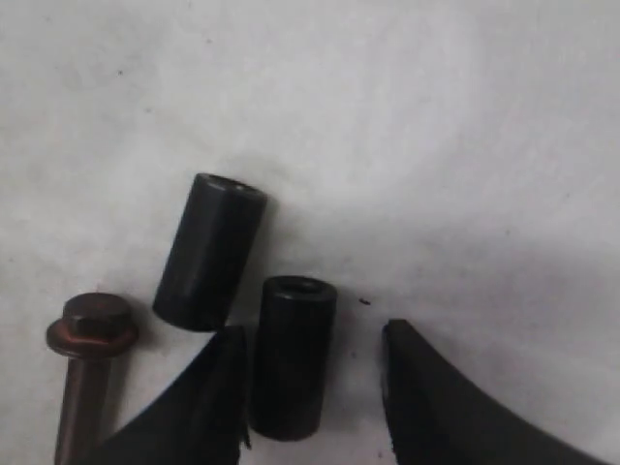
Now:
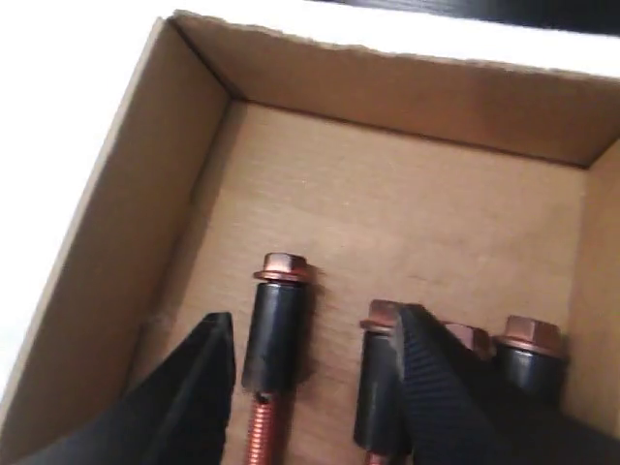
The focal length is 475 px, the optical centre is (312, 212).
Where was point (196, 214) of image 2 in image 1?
out of view
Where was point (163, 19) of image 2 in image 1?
out of view
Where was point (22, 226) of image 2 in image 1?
out of view
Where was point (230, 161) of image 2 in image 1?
out of view
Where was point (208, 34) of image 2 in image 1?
out of view
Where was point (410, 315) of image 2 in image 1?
on the gripper
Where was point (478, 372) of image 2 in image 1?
on the gripper
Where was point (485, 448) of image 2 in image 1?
on the gripper
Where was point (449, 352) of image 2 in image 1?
on the gripper
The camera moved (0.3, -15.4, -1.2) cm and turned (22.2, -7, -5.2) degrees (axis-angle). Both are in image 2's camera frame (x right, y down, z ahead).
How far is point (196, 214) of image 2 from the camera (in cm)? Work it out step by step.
Match in image 1: out of view, so can't triangulate
Depth ≈ 18.3 cm
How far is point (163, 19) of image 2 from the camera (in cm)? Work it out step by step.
Match in image 1: out of view, so can't triangulate
Depth ≈ 14.6 cm
